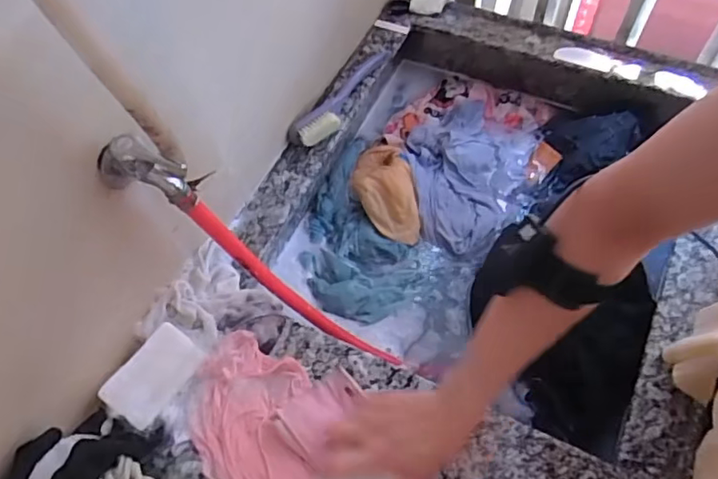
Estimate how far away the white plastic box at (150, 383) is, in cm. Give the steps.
Edge pixels: (187, 335), (109, 416)
Real span ≈ 12.3 cm
Apparent span = √((187 - 109)² + (416 - 335)²) = 112 px
Focal length ≈ 570 px
Distance from the camera = focal length × real span / apparent span = 570 × 12.3 / 112 = 62.6 cm
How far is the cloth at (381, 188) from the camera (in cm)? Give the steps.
Edge pixels: (377, 144), (400, 243)
Real span ≈ 15.9 cm
Apparent span = √((400 - 377)² + (243 - 144)²) = 102 px
Distance from the camera = focal length × real span / apparent span = 570 × 15.9 / 102 = 88.9 cm
